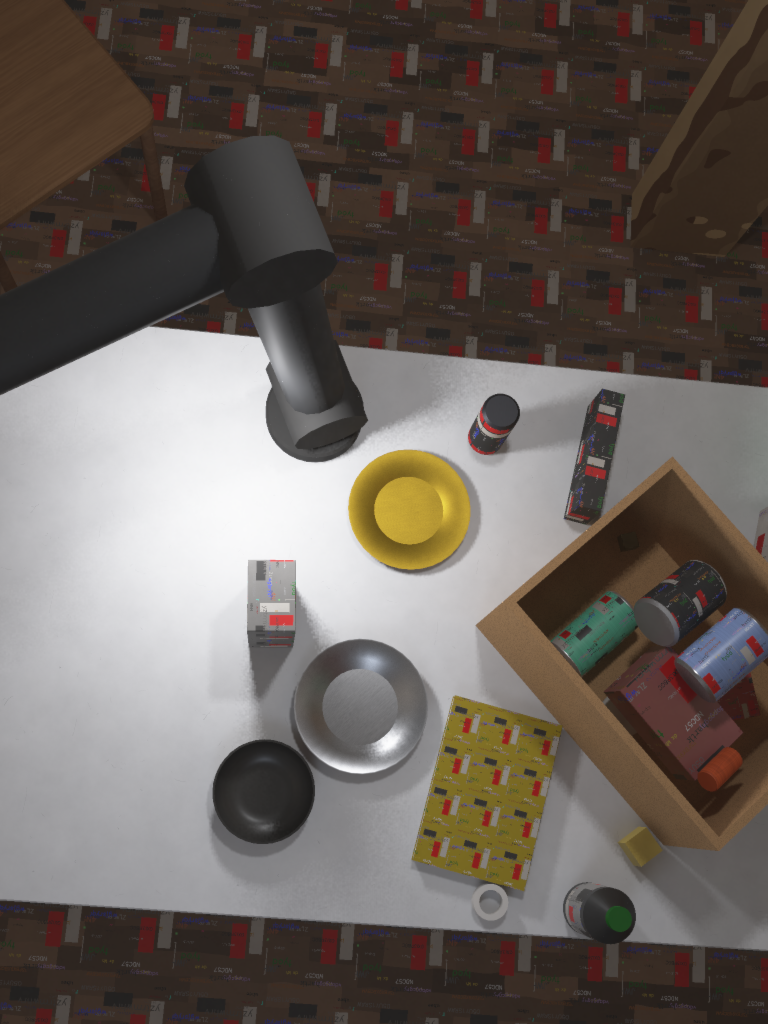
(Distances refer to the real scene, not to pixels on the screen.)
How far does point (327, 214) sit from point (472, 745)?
1.575 m

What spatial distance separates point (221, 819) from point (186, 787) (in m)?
0.071

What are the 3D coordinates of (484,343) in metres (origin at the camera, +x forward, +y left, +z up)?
(2.872, -0.230, 0.386)

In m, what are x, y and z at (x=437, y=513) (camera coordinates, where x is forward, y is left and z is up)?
(1.816, -0.078, -0.002)

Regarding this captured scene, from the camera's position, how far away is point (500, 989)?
2.556 m

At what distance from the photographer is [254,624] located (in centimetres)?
158.7

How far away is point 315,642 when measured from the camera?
1.761 meters

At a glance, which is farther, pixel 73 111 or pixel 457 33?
pixel 457 33

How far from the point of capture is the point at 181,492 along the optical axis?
5.881 feet

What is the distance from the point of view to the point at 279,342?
137.8 cm

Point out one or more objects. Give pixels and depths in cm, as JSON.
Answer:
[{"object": "book", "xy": [487, 793], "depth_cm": 171.7}, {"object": "box", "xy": [271, 603], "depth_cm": 159.5}]

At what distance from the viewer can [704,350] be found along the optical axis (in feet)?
9.571

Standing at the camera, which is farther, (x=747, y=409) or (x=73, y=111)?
(x=73, y=111)

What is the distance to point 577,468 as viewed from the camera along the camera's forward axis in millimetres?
1827

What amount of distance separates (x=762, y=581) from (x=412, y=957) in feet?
4.276

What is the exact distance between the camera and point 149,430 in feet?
5.934

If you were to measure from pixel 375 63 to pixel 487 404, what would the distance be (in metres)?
1.595

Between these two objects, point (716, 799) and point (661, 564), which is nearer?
point (716, 799)
